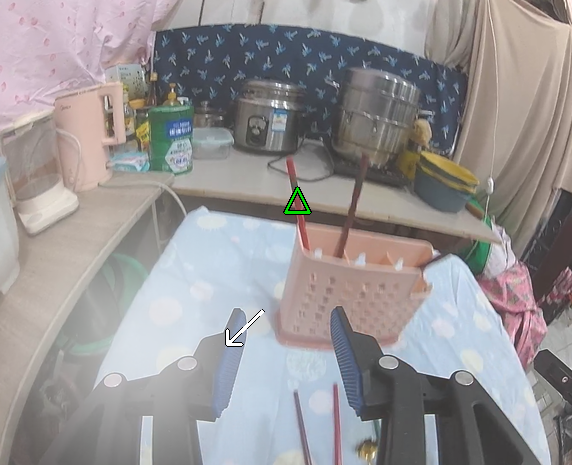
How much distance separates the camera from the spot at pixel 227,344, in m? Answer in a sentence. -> It's 0.088 metres away.
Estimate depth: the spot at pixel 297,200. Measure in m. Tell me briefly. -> Depth: 0.272 metres.
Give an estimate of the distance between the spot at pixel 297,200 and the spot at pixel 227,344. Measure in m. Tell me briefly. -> Approximately 0.201 metres.
